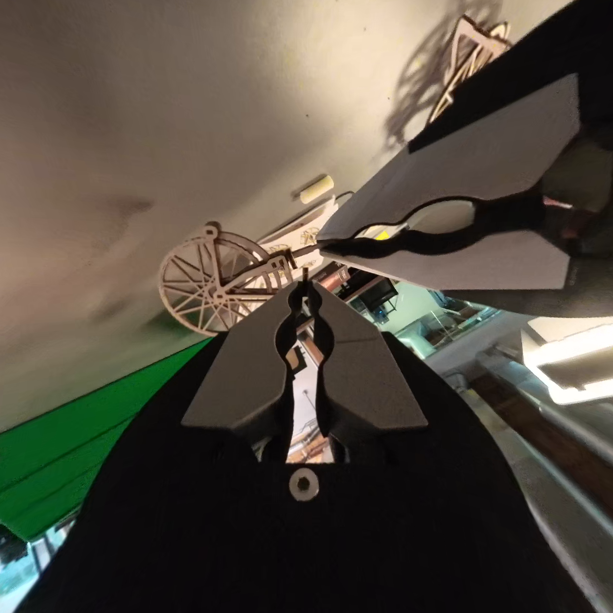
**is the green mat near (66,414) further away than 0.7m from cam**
no

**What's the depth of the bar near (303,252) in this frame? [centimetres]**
roughly 14.9cm

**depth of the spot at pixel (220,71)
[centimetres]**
roughly 9.2cm

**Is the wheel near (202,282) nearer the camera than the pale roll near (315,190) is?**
yes

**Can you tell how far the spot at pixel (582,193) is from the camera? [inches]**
roughly 3.3in

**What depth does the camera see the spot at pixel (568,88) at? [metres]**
roughly 0.064m

